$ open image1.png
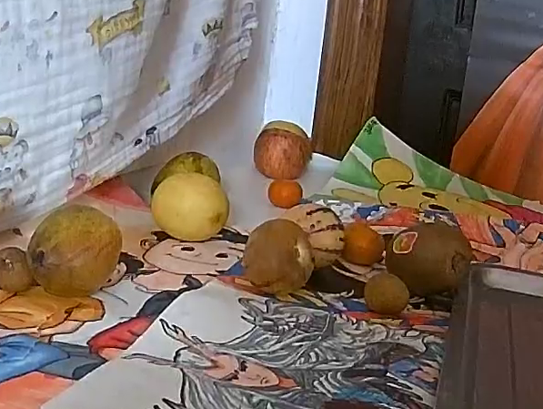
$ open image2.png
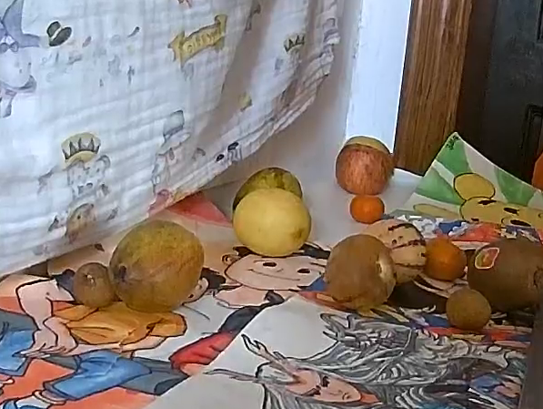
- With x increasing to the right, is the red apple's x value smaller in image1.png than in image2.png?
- Yes
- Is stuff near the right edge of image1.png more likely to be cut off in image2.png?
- Yes
